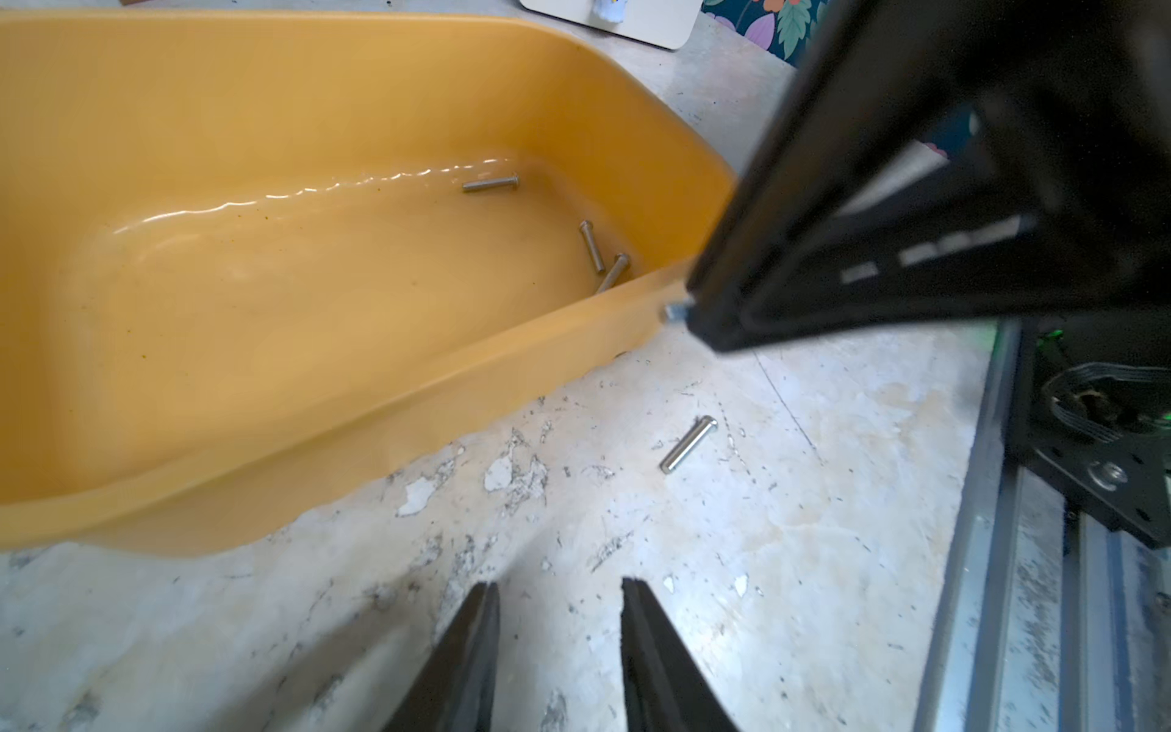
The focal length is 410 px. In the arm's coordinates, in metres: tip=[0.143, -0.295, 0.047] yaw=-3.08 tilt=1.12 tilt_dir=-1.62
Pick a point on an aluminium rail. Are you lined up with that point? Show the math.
Aluminium rail: at (989, 507)
Where the gripper would land if lowered vertically: (540, 621)
Gap right in the image ≈ 0.217 m
Gap up in the image ≈ 0.048 m
Image right, in the arm's axes = (cos(yaw), sin(yaw)) = (cos(-3.08), sin(-3.08)) = (-0.998, -0.062)
Image up, in the arm's axes = (-sin(yaw), cos(yaw)) = (0.062, -0.998)
Move = gap right × image right + gap up × image up = 0.217 × (-0.998, -0.062) + 0.048 × (0.062, -0.998) = (-0.214, -0.061) m
Target = tip + move = (0.143, -0.295) + (-0.214, -0.061) = (-0.071, -0.356) m
Length of the move = √((-0.214)² + (-0.061)²) = 0.223 m
Lined up (within 0.02 m)? 0.223 ≥ 0.02, so no
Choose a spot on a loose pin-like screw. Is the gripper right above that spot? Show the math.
Loose pin-like screw: at (687, 444)
Where the gripper would land if lowered vertically: (540, 621)
Gap right in the image ≈ 0.061 m
Gap up in the image ≈ 0.062 m
Image right, in the arm's axes = (cos(yaw), sin(yaw)) = (cos(-3.08), sin(-3.08)) = (-0.998, -0.062)
Image up, in the arm's axes = (-sin(yaw), cos(yaw)) = (0.062, -0.998)
Move = gap right × image right + gap up × image up = 0.061 × (-0.998, -0.062) + 0.062 × (0.062, -0.998) = (-0.057, -0.066) m
Target = tip + move = (0.143, -0.295) + (-0.057, -0.066) = (0.086, -0.361) m
Length of the move = √((-0.057)² + (-0.066)²) = 0.087 m
Lined up (within 0.02 m)? 0.087 ≥ 0.02, so no
